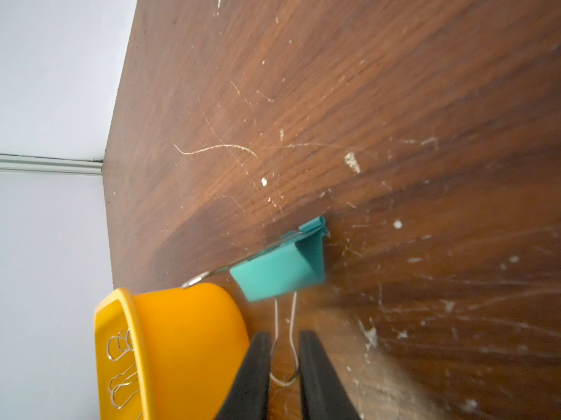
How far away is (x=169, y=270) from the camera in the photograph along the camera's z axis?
266 mm

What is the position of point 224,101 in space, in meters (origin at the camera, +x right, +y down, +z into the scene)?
(-0.041, -0.074, 0.171)

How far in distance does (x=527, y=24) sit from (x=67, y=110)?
684 mm

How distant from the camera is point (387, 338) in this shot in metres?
0.091

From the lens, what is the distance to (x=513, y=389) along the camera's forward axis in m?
0.067

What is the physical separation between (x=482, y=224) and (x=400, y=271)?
0.091 feet

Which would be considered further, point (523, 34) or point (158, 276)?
point (158, 276)

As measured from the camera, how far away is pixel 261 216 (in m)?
0.144

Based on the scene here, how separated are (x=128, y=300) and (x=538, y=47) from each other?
0.573ft

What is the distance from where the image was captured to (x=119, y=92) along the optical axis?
1.490ft

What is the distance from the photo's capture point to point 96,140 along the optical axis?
591 mm

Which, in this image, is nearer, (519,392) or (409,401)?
(519,392)

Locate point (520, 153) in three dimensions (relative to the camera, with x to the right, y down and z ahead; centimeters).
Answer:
(6.4, -1.4, 6.6)

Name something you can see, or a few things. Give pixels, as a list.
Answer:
- teal clip (279, 270)

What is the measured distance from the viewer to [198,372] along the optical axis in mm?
117

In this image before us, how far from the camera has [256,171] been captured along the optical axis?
0.481 feet

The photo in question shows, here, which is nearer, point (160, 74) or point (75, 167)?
point (160, 74)

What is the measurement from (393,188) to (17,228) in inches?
32.13
